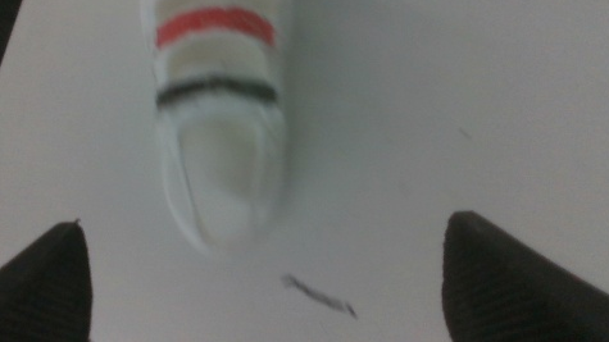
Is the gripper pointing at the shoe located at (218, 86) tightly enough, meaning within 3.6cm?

Yes.

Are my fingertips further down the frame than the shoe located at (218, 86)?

Yes.

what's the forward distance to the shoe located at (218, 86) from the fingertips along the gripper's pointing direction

The shoe located at (218, 86) lies ahead of the gripper tips, along the gripper axis, by 8.0cm.

